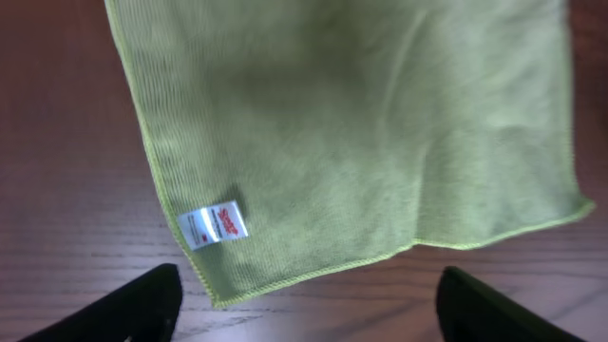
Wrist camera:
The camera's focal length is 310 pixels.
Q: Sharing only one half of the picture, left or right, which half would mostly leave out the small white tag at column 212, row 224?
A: right
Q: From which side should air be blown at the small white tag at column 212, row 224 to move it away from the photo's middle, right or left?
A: right
